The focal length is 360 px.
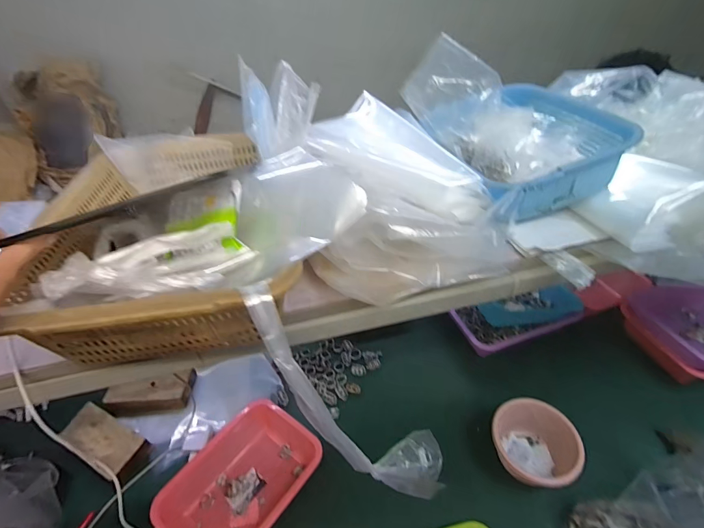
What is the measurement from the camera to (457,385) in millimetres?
909

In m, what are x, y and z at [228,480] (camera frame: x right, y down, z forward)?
(-0.237, 0.414, 0.696)

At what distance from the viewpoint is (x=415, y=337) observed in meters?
0.957

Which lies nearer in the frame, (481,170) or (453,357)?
(481,170)

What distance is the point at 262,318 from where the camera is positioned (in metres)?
0.283

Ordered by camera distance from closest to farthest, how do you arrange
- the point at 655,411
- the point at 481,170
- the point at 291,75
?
the point at 291,75, the point at 481,170, the point at 655,411

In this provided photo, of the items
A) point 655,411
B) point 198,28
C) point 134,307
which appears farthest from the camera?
point 198,28

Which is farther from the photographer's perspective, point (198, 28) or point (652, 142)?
point (198, 28)

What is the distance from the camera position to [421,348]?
3.119ft

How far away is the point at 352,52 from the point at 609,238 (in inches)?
66.21

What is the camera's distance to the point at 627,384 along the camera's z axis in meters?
0.913

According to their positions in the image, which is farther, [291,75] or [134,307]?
[291,75]

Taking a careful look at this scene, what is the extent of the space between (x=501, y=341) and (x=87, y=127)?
1677mm

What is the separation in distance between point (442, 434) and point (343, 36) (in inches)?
68.07

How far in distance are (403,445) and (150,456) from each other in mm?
641

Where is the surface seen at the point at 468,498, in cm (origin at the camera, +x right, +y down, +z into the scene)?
(26.5, 53.6, 83.3)

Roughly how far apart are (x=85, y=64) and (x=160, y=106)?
0.431 metres

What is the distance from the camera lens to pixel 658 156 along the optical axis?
50.1 centimetres

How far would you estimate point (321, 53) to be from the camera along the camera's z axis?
1756 millimetres

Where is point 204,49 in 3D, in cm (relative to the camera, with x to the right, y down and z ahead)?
(-68.3, -99.3, 169.0)

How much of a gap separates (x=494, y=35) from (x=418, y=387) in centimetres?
154.0

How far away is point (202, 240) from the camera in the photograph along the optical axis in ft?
1.041

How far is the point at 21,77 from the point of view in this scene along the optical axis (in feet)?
4.701
